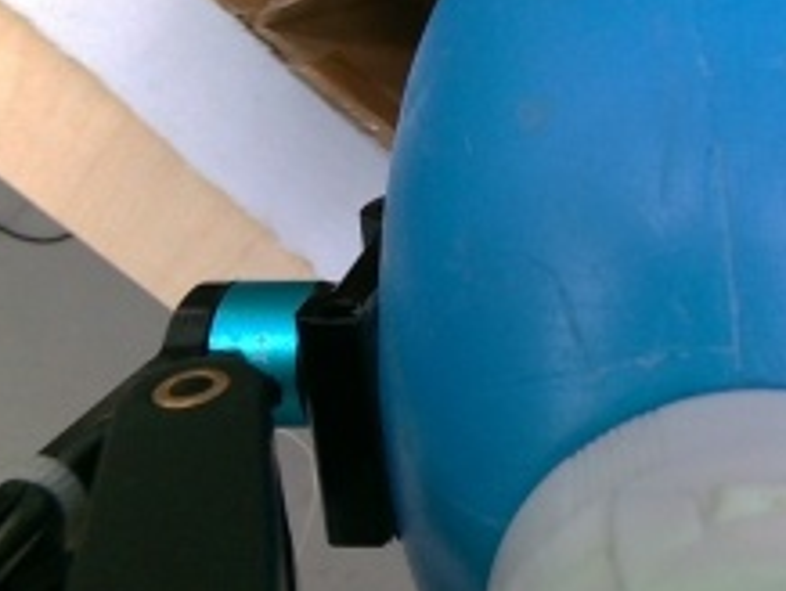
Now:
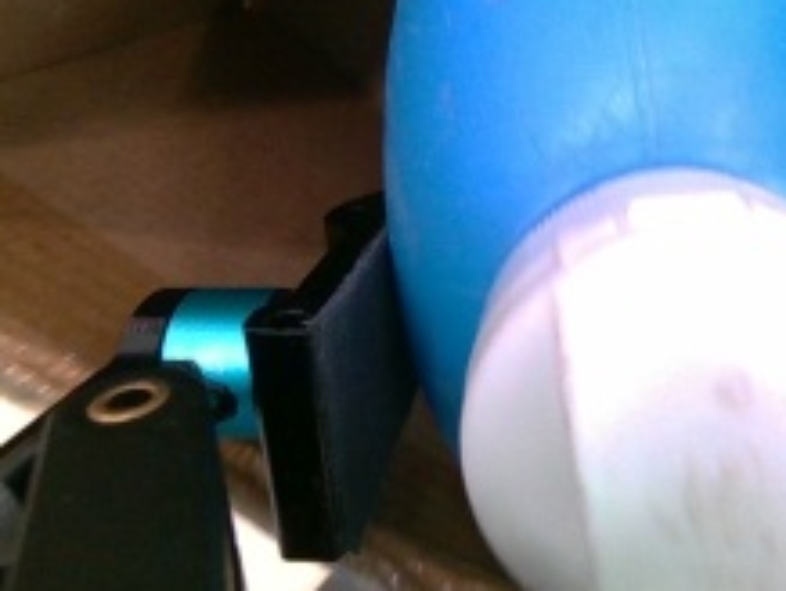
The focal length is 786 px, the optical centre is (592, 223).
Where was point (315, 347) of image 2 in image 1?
on the gripper
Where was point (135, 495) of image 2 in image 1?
on the gripper
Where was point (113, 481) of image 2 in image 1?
on the gripper
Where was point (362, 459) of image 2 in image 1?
on the gripper
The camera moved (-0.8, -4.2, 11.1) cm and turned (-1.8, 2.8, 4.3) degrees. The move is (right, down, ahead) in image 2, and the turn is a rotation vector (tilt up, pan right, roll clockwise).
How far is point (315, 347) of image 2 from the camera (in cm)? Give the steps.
Same point in image 1: it moves with the camera, so can't triangulate
Depth ≈ 6.8 cm
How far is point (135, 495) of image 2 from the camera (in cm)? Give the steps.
Same point in image 1: it moves with the camera, so can't triangulate
Depth ≈ 5.5 cm
